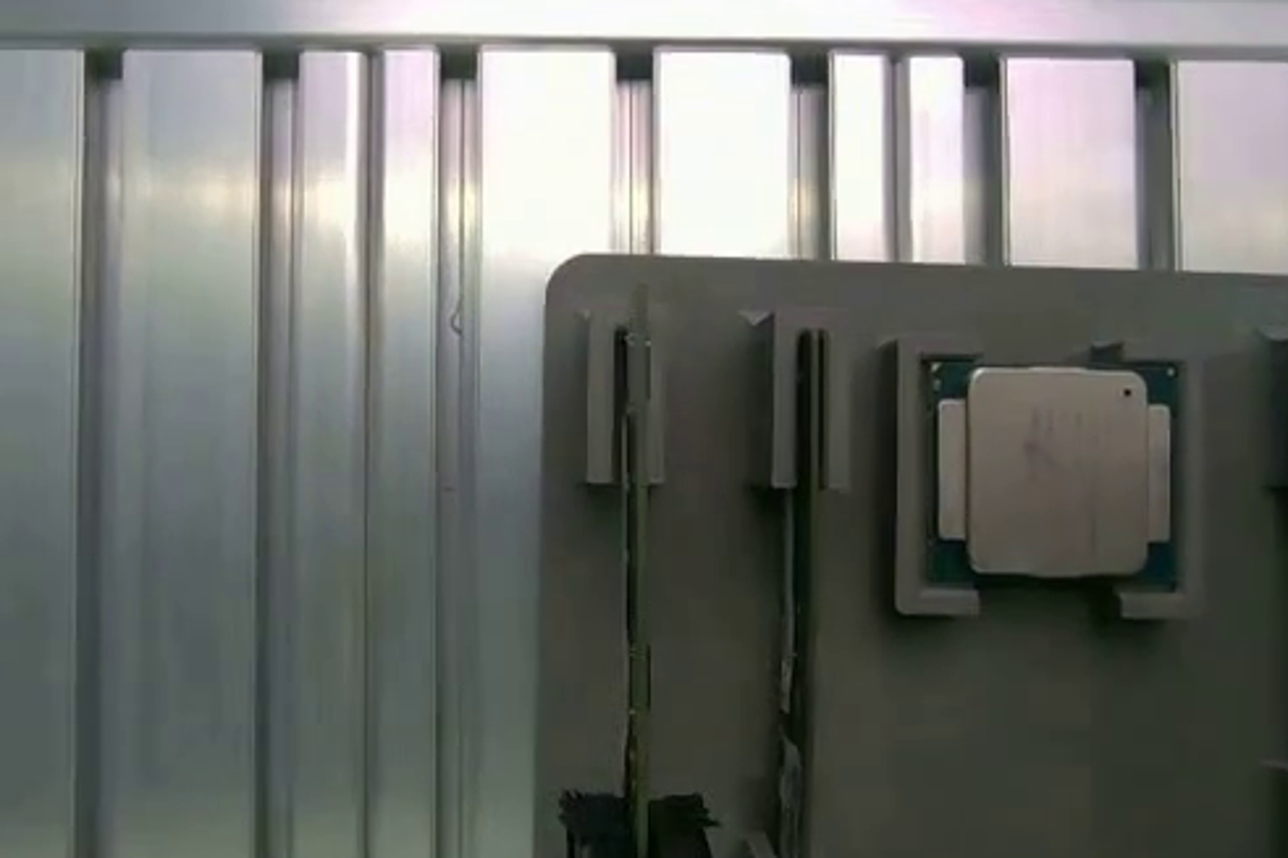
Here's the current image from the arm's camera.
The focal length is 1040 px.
Estimate the square silver processor chip at (1055, 436)'s real width, not how big it looks in the image. The square silver processor chip at (1055, 436): about 3.8 cm.
Tell me how far into the scene the square silver processor chip at (1055, 436) sits, measured from the camera. 20.9 cm from the camera.
